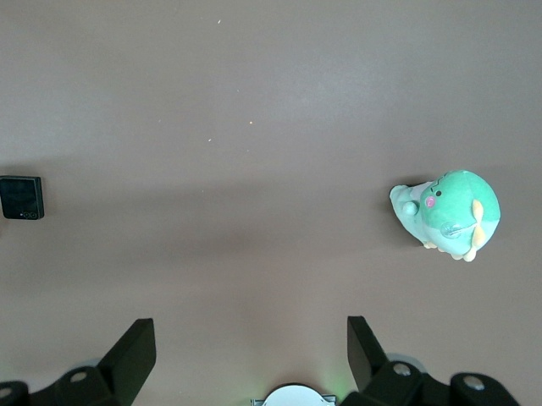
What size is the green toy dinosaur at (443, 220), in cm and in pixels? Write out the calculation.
Actual size ≈ 15.3 cm
Endpoints: (407, 230), (499, 206)
Size in the image = √((499 − 407)² + (230 − 206)²) = 95 px
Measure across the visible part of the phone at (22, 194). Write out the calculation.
Actual size ≈ 8.7 cm
Endpoints: (22, 176), (22, 219)
Size in the image = 219 − 176 = 43 px
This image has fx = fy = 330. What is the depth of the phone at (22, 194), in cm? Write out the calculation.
Depth = focal length × actual size / size in the image = 330 × 8.7 / 43 = 66.8 cm
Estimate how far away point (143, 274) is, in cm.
67.5
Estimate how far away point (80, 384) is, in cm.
9.9
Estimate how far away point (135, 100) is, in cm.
59.6
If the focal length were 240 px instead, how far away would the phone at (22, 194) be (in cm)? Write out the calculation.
Depth = focal length × actual size / size in the image = 240 × 8.7 / 43 = 48.6 cm
